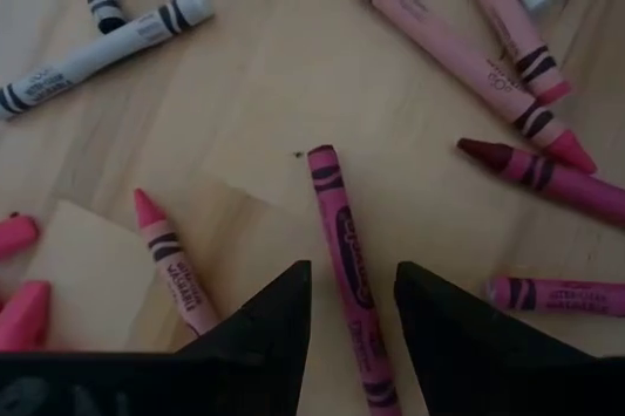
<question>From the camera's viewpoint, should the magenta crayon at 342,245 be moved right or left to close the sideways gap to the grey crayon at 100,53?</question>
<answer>Left.</answer>
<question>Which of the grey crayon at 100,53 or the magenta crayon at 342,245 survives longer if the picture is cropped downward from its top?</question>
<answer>The magenta crayon.</answer>
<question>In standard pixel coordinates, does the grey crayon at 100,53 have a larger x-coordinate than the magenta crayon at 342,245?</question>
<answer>No.</answer>
